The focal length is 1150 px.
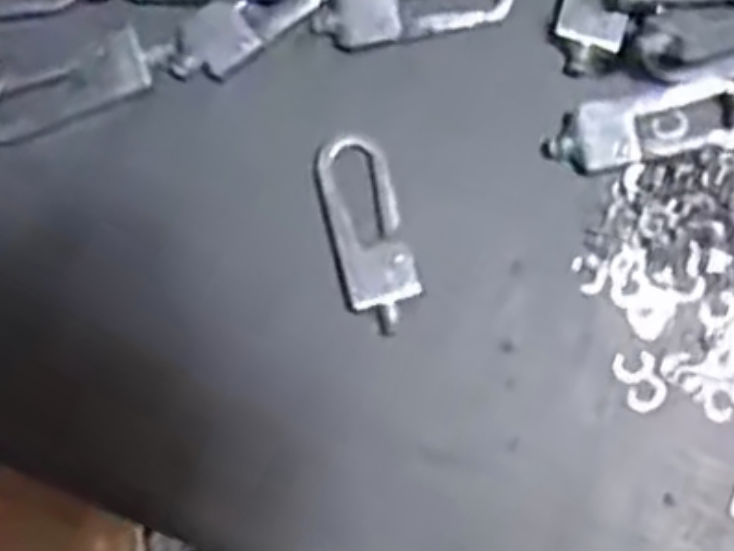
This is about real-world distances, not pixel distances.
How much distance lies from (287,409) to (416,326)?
0.032m

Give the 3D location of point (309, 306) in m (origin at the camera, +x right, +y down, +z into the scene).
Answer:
(-0.012, 0.006, 0.249)

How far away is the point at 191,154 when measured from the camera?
0.842 feet

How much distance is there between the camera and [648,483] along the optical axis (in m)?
0.236

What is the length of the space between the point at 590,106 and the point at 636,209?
0.025 metres

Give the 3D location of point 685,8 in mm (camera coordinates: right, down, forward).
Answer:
(68, -57, 238)

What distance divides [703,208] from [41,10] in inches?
5.98

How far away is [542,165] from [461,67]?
2.9cm

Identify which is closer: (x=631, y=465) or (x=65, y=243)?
(x=631, y=465)

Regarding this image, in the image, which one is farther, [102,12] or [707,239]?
[102,12]

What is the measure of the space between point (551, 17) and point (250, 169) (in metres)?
0.074

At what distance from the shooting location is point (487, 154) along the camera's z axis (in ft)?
0.813

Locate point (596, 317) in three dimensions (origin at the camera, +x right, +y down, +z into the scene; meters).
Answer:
(0.049, 0.009, 0.242)

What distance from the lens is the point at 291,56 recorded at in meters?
0.256

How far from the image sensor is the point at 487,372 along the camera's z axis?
243 mm

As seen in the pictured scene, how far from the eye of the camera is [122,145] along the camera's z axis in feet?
0.847

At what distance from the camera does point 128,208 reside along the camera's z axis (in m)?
0.257

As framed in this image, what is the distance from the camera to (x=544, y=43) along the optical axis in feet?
0.822

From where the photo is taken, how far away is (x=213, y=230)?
253 millimetres

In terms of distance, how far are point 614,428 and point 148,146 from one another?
0.117 metres

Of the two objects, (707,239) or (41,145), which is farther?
(41,145)
